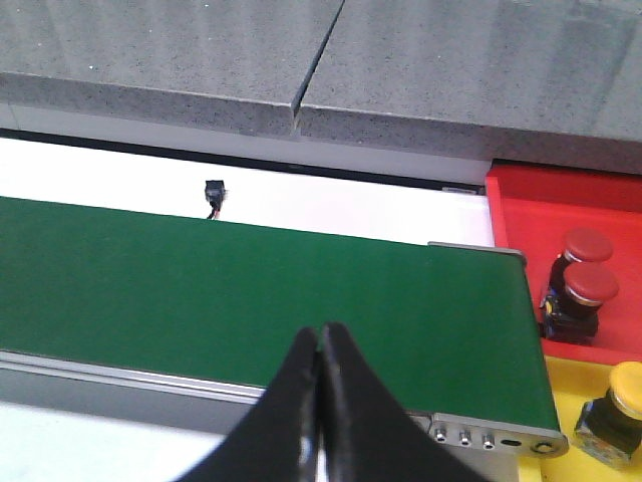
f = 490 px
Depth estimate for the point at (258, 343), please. The depth is 33.5 cm.
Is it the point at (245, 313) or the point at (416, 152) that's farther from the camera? That's the point at (416, 152).
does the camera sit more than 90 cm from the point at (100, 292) no
